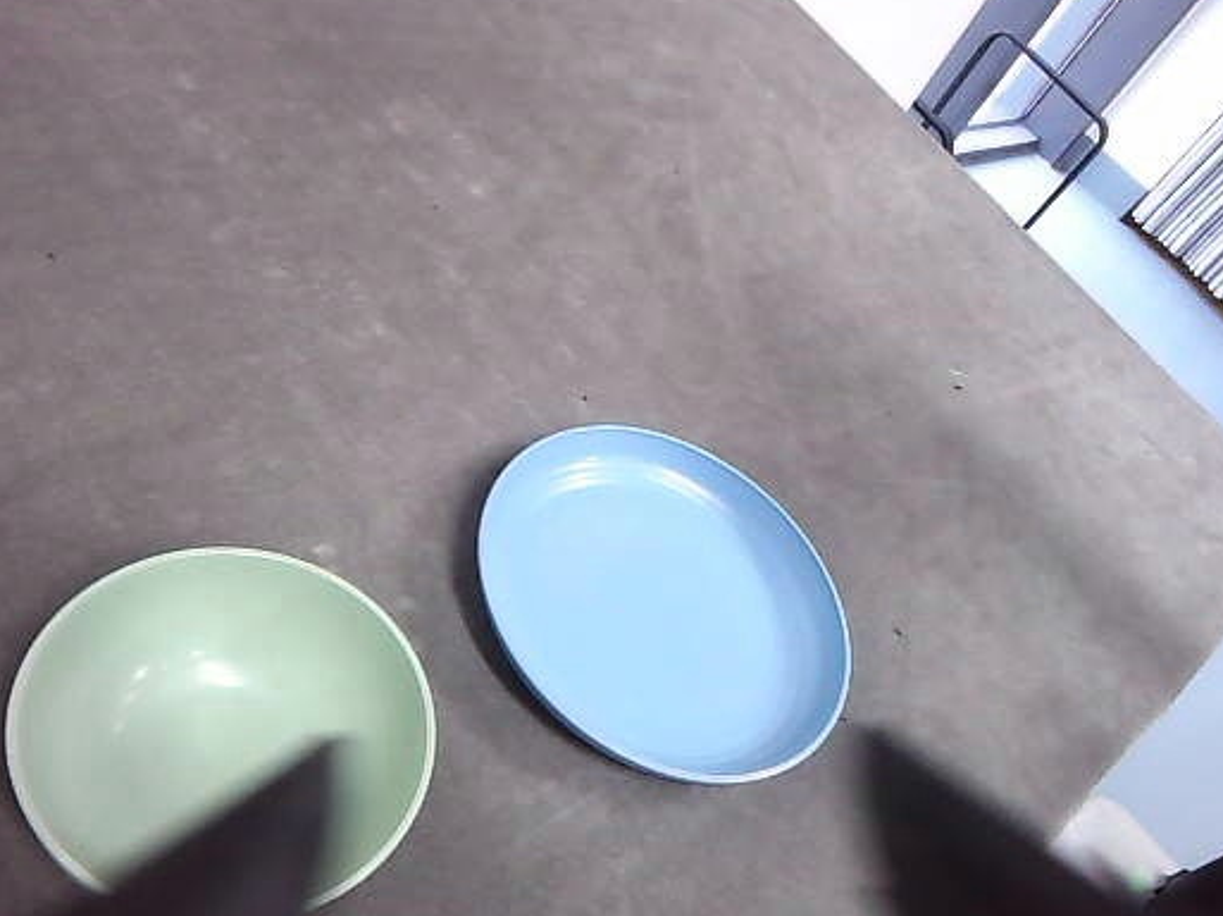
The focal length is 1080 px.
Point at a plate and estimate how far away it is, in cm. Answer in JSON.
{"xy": [659, 602], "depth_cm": 53.6}
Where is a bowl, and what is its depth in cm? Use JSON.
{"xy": [208, 700], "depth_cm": 41.4}
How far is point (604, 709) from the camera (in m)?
0.486
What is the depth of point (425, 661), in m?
0.471
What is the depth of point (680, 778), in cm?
46.3
